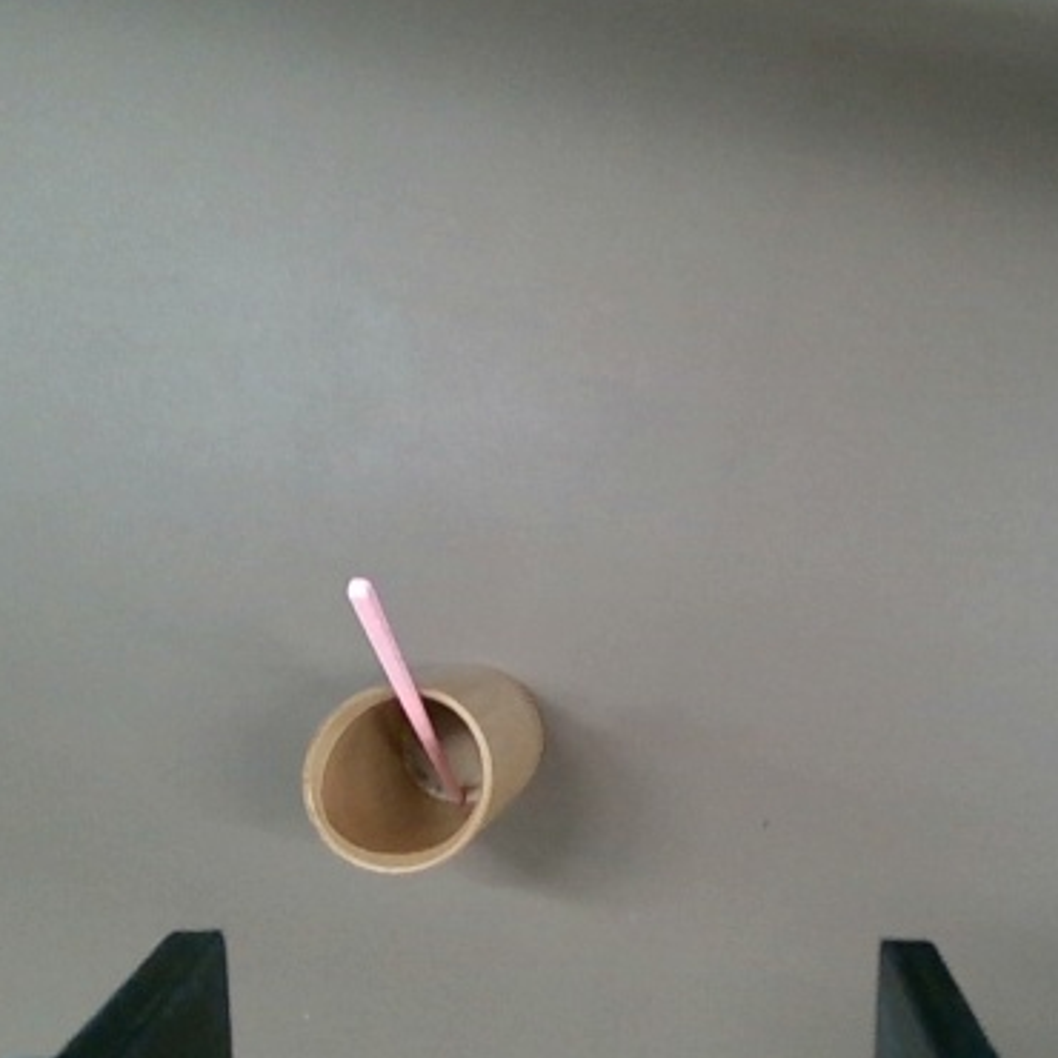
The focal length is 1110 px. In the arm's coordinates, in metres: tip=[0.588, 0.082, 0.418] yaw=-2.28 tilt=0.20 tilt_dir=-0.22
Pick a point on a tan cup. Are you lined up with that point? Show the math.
Tan cup: pixel (378, 807)
Going straight down, the gripper lands at: (685, 719)
Offset right in the picture: about -0.137 m
Offset up in the picture: about -0.032 m
Picture right, in the arm's axes = (cos(yaw), sin(yaw)) = (cos(-2.28), sin(-2.28)) = (-0.651, -0.759)
Picture up, in the arm's axes = (-sin(yaw), cos(yaw)) = (0.759, -0.651)
Move = offset right * picture right + offset up * picture up = -0.137 * (-0.651, -0.759) + (-0.032) * (0.759, -0.651) = (0.065, 0.125) m
Goal = tip + move = (0.588, 0.082) + (0.065, 0.125) = (0.653, 0.207) m
Distance to move = sqrt(0.065^2 + 0.125^2) = 0.141 m
Lined up (within 0.02 m)? 0.141 >= 0.02, so no
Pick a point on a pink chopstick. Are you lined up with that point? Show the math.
Pink chopstick: pixel (364, 601)
Going straight down, the gripper lands at: (685, 719)
Offset right in the picture: about -0.105 m
Offset up in the picture: about 0.059 m
Picture right, in the arm's axes = (cos(yaw), sin(yaw)) = (cos(-2.28), sin(-2.28)) = (-0.651, -0.759)
Picture up, in the arm's axes = (-sin(yaw), cos(yaw)) = (0.759, -0.651)
Move = offset right * picture right + offset up * picture up = -0.105 * (-0.651, -0.759) + 0.059 * (0.759, -0.651) = (0.113, 0.041) m
Goal = tip + move = (0.588, 0.082) + (0.113, 0.041) = (0.701, 0.123) m
Distance to move = sqrt(0.113^2 + 0.041^2) = 0.120 m
Lined up (within 0.02 m)? 0.120 >= 0.02, so no
